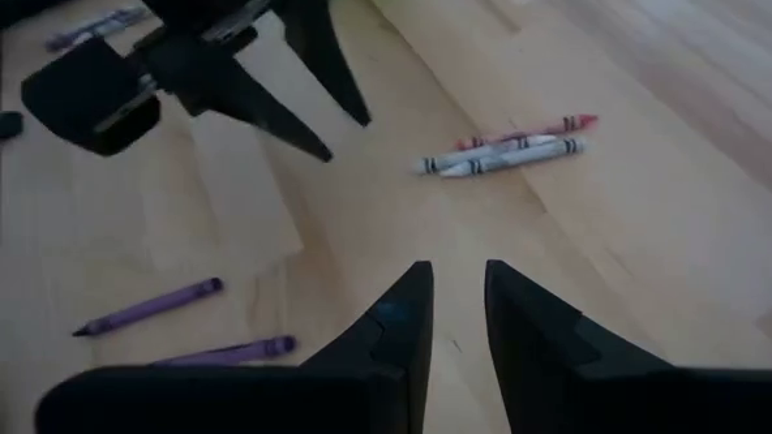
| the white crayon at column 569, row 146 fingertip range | 188 millimetres |
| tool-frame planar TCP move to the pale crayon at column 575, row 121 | 91 millimetres right / 7 millimetres up |
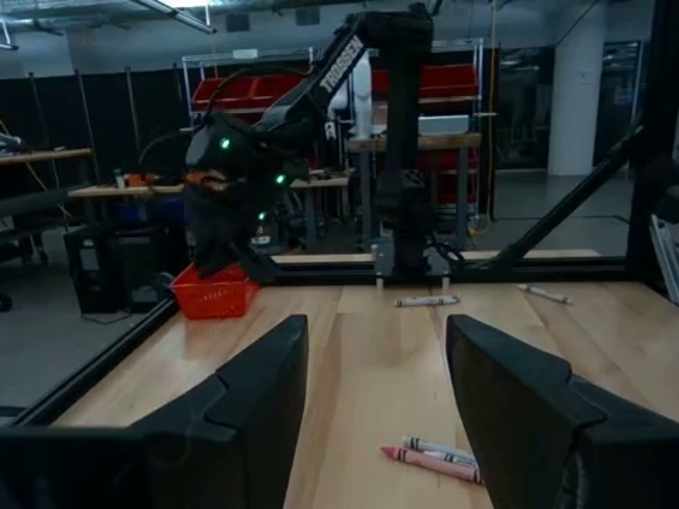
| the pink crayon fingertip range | 299 millimetres |
